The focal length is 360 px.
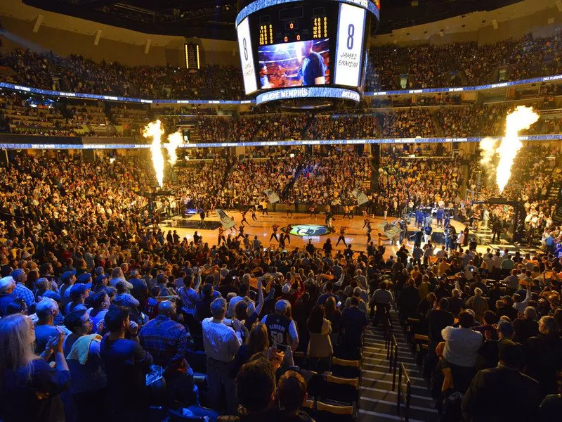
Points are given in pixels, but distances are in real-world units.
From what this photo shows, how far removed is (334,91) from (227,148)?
73.3 feet

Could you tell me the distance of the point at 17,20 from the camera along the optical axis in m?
27.8

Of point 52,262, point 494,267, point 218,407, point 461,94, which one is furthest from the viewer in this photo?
point 461,94

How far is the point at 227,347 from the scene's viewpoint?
392 cm

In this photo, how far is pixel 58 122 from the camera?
87.6 feet

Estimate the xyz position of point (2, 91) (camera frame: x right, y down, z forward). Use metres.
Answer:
(-19.67, -8.46, 25.61)

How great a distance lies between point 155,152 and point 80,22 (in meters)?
12.1

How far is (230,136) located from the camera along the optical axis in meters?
34.9

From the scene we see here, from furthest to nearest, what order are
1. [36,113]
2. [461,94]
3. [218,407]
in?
[461,94] > [36,113] > [218,407]

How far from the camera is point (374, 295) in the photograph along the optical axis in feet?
27.1

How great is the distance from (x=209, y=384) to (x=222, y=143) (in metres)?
31.1

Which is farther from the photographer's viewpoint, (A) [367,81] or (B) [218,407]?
(A) [367,81]

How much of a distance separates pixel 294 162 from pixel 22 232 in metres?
22.3

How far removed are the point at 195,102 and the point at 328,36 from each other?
2196cm

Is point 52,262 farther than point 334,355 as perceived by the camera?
Yes

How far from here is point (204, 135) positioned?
34.9 metres

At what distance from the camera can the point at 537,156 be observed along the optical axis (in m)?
26.3

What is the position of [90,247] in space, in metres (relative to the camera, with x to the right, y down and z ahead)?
(-6.58, 1.25, 12.52)

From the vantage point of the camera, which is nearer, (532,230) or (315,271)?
(315,271)

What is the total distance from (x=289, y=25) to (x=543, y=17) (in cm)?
2404

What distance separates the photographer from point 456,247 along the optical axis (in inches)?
658

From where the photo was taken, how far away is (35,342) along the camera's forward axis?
128 inches

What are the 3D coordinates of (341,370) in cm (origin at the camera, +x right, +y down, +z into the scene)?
(82, 216, 493)
